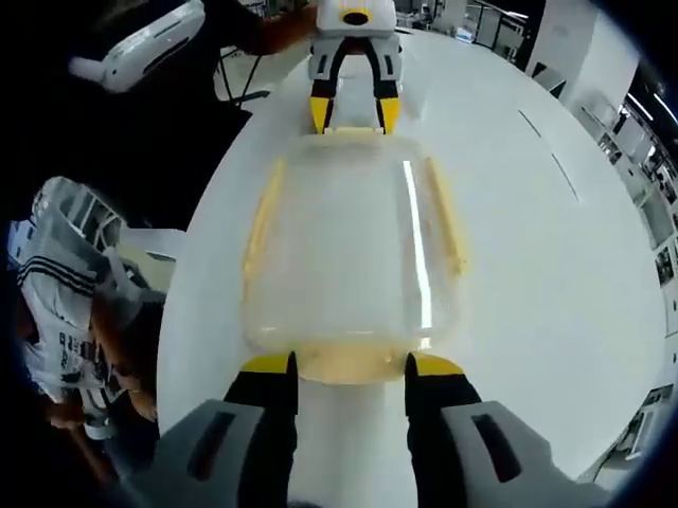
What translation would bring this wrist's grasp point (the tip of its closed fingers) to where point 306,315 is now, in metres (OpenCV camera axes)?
(-0.045, -0.011, 0.038)

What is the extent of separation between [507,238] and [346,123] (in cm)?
24.9

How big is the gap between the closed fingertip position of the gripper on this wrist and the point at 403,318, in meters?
0.05

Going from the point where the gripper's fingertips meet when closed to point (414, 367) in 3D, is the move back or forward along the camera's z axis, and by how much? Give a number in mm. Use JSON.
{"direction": "back", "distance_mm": 37}

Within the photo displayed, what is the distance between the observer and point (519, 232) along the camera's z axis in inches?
7.64

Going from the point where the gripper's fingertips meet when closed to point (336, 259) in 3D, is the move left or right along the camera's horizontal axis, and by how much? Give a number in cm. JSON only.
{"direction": "left", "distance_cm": 2.3}

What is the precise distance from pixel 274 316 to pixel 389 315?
89 mm

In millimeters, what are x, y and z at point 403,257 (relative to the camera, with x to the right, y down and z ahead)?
(44, 0, 186)

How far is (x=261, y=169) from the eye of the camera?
234mm

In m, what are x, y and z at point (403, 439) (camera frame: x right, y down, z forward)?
(0.039, 0.136, 0.123)

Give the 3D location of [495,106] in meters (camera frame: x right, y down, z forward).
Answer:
(0.319, -0.336, 0.330)

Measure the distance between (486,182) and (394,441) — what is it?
0.924 feet

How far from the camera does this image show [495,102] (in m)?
0.34

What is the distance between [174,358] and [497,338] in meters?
0.29

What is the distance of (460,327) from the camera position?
0.16 metres

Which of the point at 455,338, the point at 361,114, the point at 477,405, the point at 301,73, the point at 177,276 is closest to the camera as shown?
the point at 477,405

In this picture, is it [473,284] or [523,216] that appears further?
[523,216]

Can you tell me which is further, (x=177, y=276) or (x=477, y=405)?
(x=177, y=276)

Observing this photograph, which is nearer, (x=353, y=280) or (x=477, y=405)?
(x=477, y=405)

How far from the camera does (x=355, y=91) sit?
0.32 metres

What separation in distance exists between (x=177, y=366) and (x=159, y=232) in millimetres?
287

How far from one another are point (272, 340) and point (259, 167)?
0.20 meters

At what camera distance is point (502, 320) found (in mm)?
157

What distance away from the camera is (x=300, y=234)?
194 millimetres

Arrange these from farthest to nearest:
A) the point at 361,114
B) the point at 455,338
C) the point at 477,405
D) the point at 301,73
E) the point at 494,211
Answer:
the point at 301,73, the point at 361,114, the point at 494,211, the point at 455,338, the point at 477,405

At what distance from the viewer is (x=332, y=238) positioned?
19.4 cm

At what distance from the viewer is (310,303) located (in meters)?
0.17
